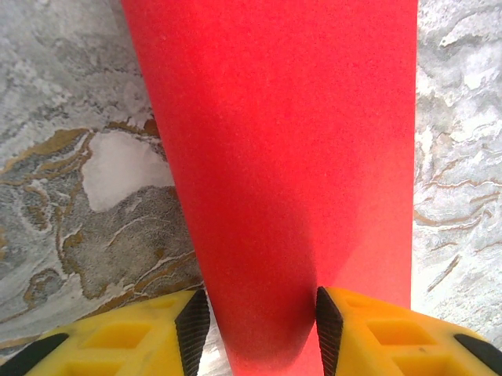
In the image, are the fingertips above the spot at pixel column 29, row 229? No.
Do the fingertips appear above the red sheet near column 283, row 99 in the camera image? No.
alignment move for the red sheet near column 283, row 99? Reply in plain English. Slide 0 in to the right and 2 in up.
